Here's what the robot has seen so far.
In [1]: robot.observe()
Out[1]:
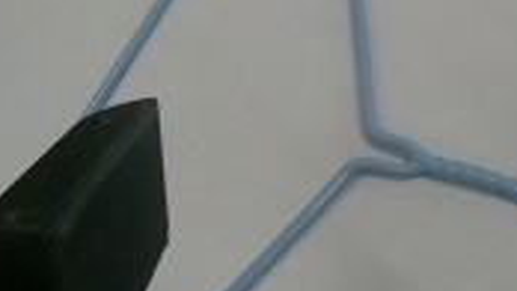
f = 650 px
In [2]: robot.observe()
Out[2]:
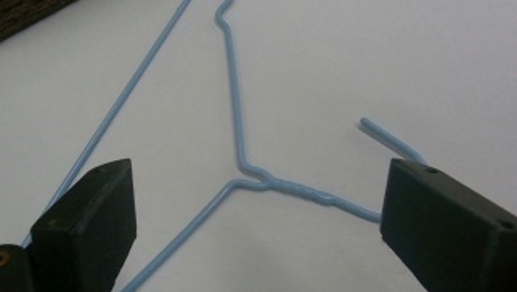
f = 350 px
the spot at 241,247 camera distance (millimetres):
176
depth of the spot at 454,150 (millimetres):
201
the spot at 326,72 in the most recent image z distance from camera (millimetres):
241
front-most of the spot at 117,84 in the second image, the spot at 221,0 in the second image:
spot at 117,84 in the second image
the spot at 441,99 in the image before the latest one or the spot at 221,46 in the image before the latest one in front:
spot at 441,99 in the image before the latest one
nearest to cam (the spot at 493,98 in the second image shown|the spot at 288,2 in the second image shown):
spot at 493,98 in the second image shown
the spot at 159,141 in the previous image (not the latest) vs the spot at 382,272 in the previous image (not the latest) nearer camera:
spot at 159,141 in the previous image (not the latest)
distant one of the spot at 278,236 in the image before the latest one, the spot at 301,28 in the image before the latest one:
spot at 301,28 in the image before the latest one
